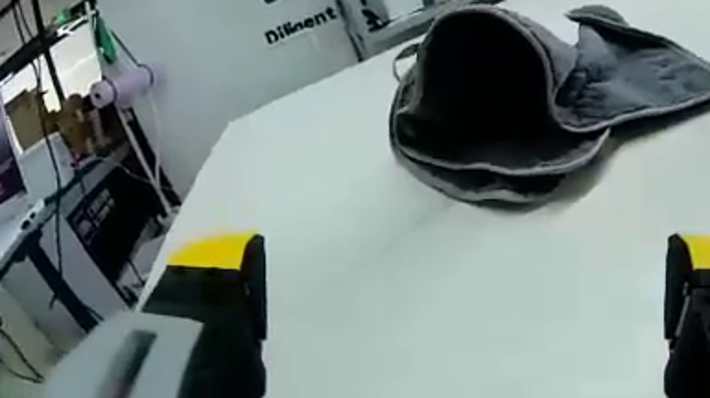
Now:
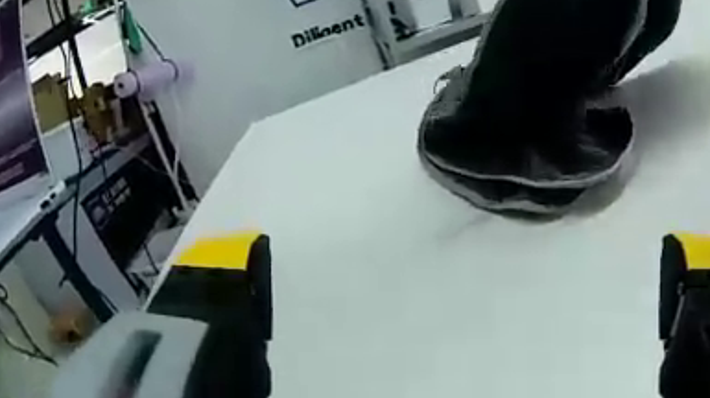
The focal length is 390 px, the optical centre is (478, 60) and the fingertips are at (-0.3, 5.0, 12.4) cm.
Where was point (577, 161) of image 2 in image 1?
[554, 147]
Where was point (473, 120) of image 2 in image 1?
[439, 112]
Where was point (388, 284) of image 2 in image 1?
[371, 282]
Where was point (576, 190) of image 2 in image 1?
[555, 177]
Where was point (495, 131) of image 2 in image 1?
[464, 121]
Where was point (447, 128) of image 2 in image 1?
[415, 120]
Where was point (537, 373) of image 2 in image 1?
[527, 369]
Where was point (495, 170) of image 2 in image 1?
[469, 159]
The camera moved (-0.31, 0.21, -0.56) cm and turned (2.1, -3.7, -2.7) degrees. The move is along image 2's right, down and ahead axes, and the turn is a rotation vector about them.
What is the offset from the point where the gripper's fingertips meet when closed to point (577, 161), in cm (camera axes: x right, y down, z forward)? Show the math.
Match in image 1: (554, 147)
Lens distortion: small
With the camera's turn undone = (554, 147) rotated by (-2.1, 3.7, 2.7) degrees = (577, 168)
Disparity in y = 168 - 161 = 7 px, too small to triangulate
Depth: about 29.6 cm
Right of the camera: about 7.9 cm
Down from the camera: about 8.1 cm
From the fingertips = (right, down, depth) - fingertips = (7.9, 8.1, 29.6) - (-0.3, 5.0, 12.4) = (8.2, 3.1, 17.2) cm
Between the fingers? no
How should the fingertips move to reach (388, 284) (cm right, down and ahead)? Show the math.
Match in image 1: (371, 282)
Lens distortion: too large to triangulate
Depth: about 23.5 cm
Right of the camera: about -6.3 cm
Down from the camera: about 15.7 cm
From the fingertips = (right, down, depth) - fingertips = (-6.3, 15.7, 23.5) - (-0.3, 5.0, 12.4) = (-6.0, 10.7, 11.1) cm
Between the fingers? no
